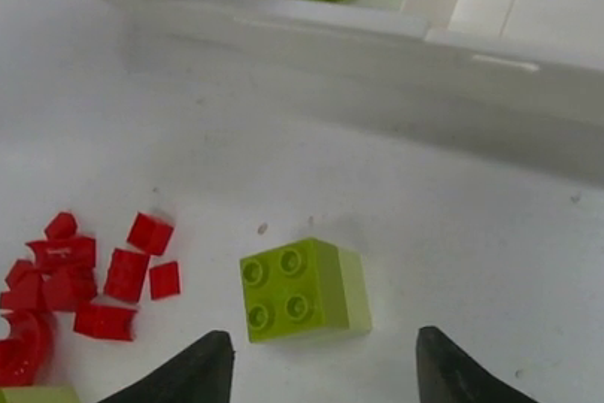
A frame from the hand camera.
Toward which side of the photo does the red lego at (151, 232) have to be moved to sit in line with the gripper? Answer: Right.
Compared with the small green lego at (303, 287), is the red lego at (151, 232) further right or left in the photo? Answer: Left.
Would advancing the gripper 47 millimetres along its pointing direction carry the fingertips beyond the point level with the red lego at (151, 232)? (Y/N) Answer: N.
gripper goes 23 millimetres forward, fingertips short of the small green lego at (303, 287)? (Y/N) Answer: Y.
